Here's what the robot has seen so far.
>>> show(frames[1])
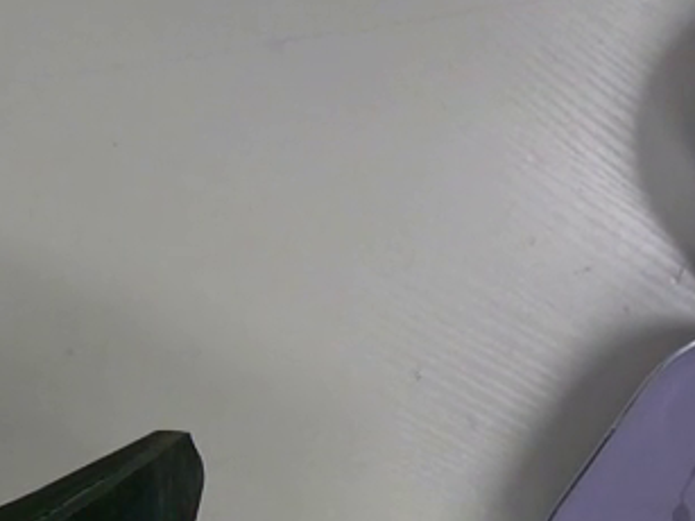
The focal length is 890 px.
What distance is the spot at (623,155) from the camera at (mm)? From the viewpoint of this photo, the spot at (623,155) is 305 mm away.
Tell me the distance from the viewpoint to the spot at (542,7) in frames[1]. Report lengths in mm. From where the picture was taken, the spot at (542,7) in frames[1] is about 304 mm away.
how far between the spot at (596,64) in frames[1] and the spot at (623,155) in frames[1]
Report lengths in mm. Taking depth into account, the spot at (596,64) in frames[1] and the spot at (623,155) in frames[1] are 32 mm apart.
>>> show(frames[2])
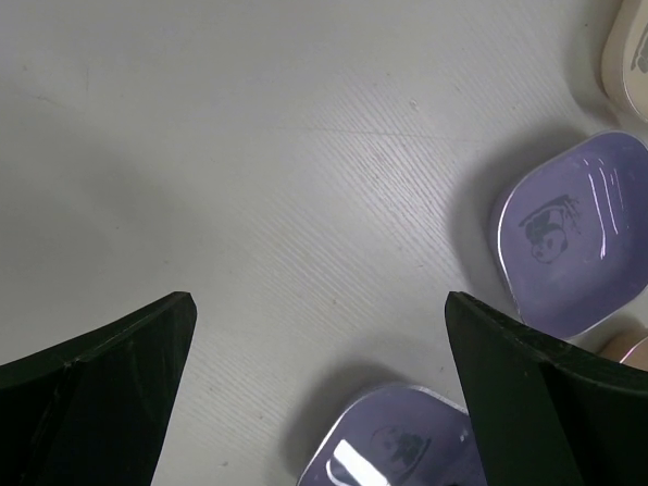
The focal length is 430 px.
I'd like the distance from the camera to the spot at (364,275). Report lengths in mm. Measured from the camera, the spot at (364,275) is 305 mm away.
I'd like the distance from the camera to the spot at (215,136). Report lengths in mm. The spot at (215,136) appears at a camera distance of 261 mm.
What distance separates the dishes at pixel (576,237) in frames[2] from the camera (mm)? Seen from the camera, the dishes at pixel (576,237) in frames[2] lies at a depth of 344 mm.
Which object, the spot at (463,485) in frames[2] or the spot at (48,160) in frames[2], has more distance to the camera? Of the spot at (463,485) in frames[2] and the spot at (48,160) in frames[2], the one sitting further away is the spot at (463,485) in frames[2].
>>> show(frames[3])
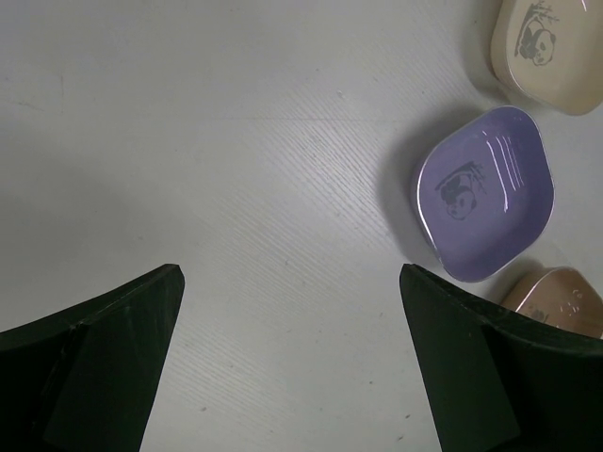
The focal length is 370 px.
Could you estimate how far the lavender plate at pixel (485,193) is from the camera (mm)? The distance between the lens and the lavender plate at pixel (485,193) is 367 mm.
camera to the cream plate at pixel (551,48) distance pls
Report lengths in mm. The camera sees the cream plate at pixel (551,48) at a depth of 359 mm.
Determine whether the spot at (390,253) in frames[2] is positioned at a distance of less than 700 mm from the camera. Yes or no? Yes
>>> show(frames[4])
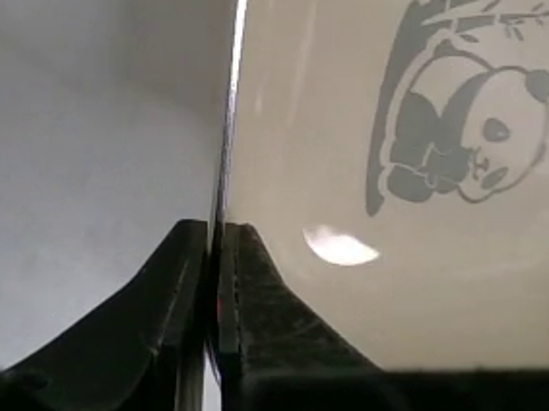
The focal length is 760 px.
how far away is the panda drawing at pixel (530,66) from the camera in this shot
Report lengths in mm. The z-distance from the camera to the panda drawing at pixel (530,66) is 178 mm.
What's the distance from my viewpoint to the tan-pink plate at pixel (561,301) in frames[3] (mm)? The distance between the lens and the tan-pink plate at pixel (561,301) in frames[3] is 431 mm.
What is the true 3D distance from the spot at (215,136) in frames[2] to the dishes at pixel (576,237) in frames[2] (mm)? The distance of the spot at (215,136) in frames[2] from the dishes at pixel (576,237) in frames[2] is about 293 mm.
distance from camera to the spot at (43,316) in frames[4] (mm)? The spot at (43,316) in frames[4] appears at a camera distance of 185 mm.
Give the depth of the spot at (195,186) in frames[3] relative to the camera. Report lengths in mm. Relative to the camera, the spot at (195,186) in frames[3] sits at a depth of 277 mm.
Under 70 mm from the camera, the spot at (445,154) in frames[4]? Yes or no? No
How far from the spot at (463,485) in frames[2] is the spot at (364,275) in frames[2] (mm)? The distance from the spot at (364,275) in frames[2] to the spot at (463,485) in frames[2] is 199 mm.
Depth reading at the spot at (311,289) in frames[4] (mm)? The spot at (311,289) in frames[4] appears at a camera distance of 186 mm.
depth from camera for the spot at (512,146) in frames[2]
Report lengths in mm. The spot at (512,146) in frames[2] lies at roughly 314 mm from the camera.
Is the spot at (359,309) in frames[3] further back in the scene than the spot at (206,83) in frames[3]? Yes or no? Yes
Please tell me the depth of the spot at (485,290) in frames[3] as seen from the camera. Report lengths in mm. The spot at (485,290) in frames[3] appears at a camera distance of 396 mm.
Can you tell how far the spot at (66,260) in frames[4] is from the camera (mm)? The spot at (66,260) in frames[4] lies at roughly 180 mm from the camera.
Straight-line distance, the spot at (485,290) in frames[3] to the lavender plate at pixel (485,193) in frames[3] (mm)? A straight line from the spot at (485,290) in frames[3] to the lavender plate at pixel (485,193) in frames[3] would be 107 mm long.
